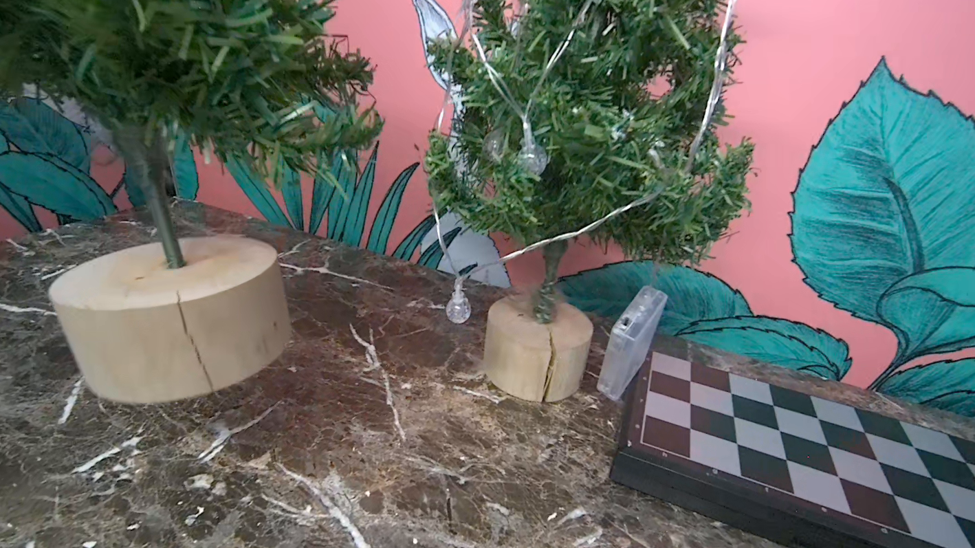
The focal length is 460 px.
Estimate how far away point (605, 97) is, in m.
0.284
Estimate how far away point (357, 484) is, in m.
0.307
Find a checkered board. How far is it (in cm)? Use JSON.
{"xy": [901, 491], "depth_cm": 30.7}
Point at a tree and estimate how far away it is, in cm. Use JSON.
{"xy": [579, 64], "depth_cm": 25.9}
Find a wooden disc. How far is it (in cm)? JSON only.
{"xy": [172, 333], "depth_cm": 21.3}
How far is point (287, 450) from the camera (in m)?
0.325
